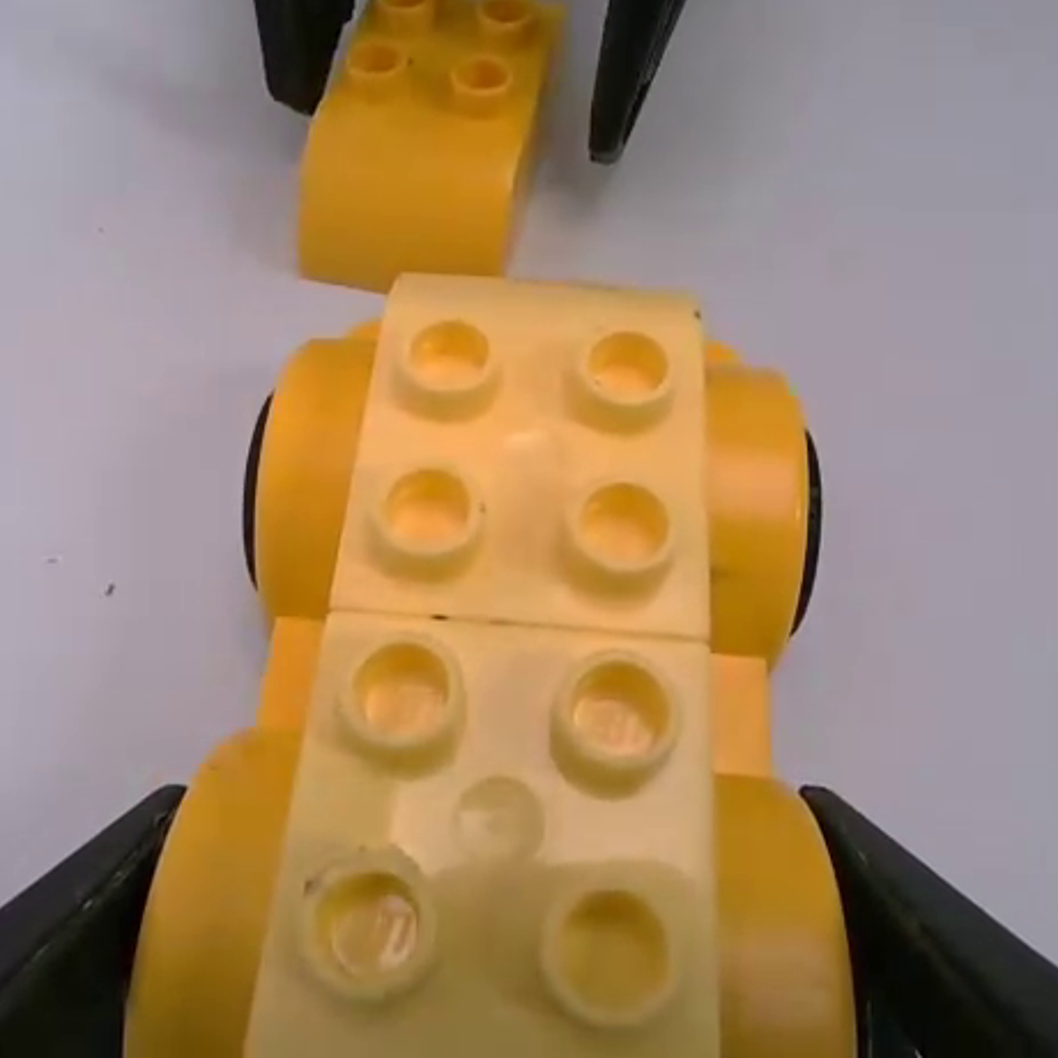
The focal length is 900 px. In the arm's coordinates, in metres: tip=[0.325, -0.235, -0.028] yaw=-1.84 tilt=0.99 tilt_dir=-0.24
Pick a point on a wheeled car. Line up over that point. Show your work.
Wheeled car: at (514, 470)
Spot straight below the gripper: (482, 840)
Offset right in the picture ≈ 0.004 m
Offset up in the picture ≈ 0.026 m
Picture right, in the arm's axes = (cos(yaw), sin(yaw)) = (cos(-1.84), sin(-1.84)) = (-0.266, -0.964)
Picture up, in the arm's axes = (-sin(yaw), cos(yaw)) = (0.964, -0.266)
Move = offset right × picture right + offset up × picture up = 0.004 × (-0.266, -0.964) + 0.026 × (0.964, -0.266) = (0.024, -0.011) m
Goal = tip + move = (0.325, -0.235) + (0.024, -0.011) = (0.349, -0.246) m
Distance to move = √(0.024² + (-0.011)²) = 0.026 m
Lined up already (within 0.02 m)? 0.026 ≥ 0.02, so no
